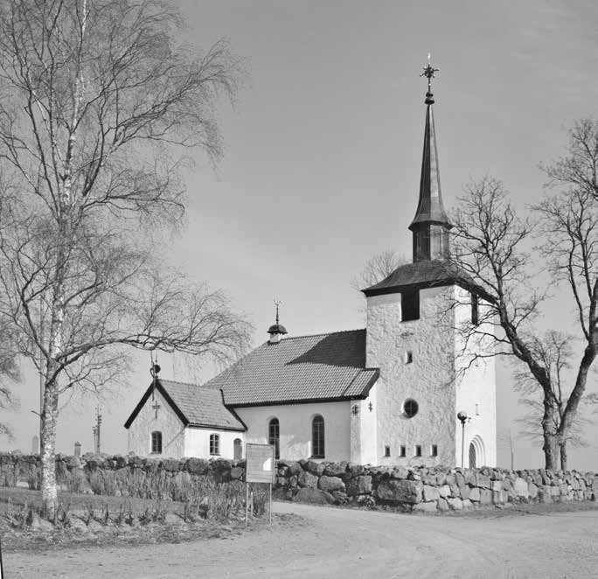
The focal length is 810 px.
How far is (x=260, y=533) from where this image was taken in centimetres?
1473

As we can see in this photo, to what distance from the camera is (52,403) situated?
15.1 m

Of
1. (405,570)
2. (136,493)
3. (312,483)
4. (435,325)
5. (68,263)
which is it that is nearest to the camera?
(405,570)

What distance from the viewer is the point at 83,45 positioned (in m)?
16.3

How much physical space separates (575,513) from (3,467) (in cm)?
1738

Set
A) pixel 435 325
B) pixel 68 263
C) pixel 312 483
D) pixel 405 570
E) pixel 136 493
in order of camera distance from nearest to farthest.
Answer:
1. pixel 405 570
2. pixel 68 263
3. pixel 136 493
4. pixel 312 483
5. pixel 435 325

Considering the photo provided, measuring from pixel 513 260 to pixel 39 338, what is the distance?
18.4 meters

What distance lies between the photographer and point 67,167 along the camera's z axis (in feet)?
52.9

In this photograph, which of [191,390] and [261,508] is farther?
[191,390]

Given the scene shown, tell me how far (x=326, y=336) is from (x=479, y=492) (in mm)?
18495

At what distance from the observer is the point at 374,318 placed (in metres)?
36.9

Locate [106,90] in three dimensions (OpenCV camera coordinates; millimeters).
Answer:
(-3894, -4018, 16344)

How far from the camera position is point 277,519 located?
16703 millimetres

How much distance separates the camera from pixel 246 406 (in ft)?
126

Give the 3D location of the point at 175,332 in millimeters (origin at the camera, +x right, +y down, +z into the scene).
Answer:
(-2410, 843, 15766)

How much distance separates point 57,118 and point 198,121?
2.84 m

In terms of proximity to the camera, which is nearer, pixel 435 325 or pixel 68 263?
pixel 68 263

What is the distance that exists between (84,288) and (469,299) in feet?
79.3

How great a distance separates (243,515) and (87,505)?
121 inches

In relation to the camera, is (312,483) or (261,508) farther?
(312,483)

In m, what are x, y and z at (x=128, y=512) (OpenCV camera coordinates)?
(-3.04, 4.00, 14.48)

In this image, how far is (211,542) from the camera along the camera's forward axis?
1325cm

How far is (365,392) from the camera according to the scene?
114 ft
